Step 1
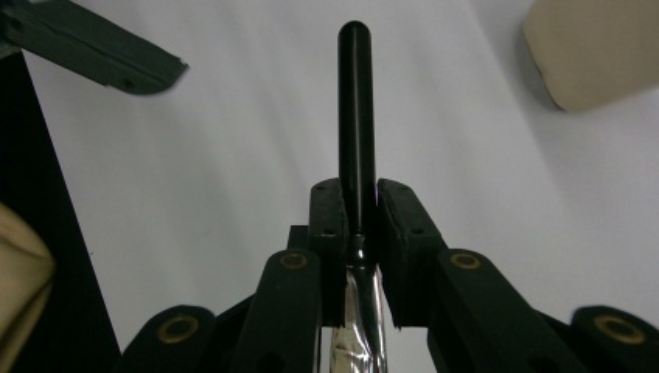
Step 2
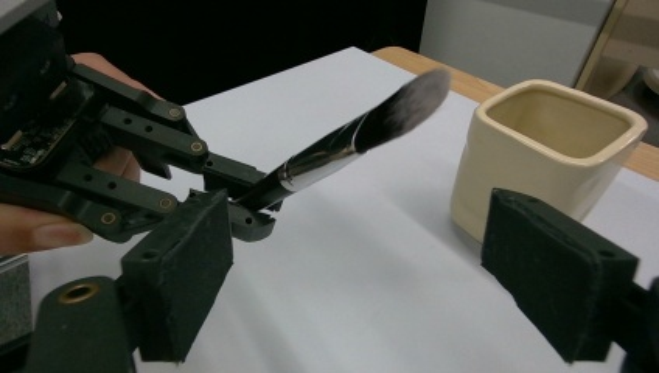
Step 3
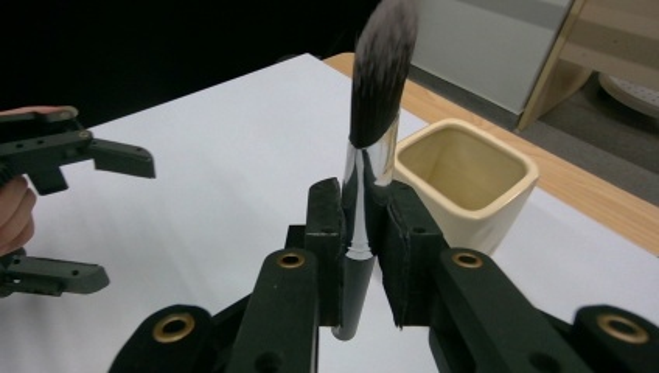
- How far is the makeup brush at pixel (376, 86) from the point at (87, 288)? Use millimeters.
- 192 millimeters.
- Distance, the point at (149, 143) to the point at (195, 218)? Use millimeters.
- 148 millimeters.
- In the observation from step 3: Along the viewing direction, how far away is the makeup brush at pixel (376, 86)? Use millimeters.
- 72 millimeters.
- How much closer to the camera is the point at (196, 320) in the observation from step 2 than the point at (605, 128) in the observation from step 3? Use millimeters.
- 1358 millimeters.
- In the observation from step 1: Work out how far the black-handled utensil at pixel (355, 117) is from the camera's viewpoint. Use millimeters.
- 89 millimeters.
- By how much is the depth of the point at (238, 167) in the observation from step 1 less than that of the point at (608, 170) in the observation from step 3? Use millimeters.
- 1043 millimeters.
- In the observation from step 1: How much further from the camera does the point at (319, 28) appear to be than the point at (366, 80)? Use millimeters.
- 133 millimeters.
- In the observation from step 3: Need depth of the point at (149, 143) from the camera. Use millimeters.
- 413 millimeters.
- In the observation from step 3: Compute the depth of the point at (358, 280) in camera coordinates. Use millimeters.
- 96 millimeters.
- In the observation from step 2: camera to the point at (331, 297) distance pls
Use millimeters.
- 248 millimeters.
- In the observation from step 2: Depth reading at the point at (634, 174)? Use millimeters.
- 321 millimeters.
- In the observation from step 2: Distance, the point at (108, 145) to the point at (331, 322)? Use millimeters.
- 174 millimeters.
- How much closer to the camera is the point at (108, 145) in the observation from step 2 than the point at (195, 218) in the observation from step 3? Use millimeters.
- 161 millimeters.
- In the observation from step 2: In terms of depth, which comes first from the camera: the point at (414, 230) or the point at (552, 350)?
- The point at (552, 350).
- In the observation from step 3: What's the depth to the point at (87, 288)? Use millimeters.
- 179 millimeters.
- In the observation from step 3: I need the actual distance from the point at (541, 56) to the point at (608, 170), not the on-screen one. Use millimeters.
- 496 millimeters.
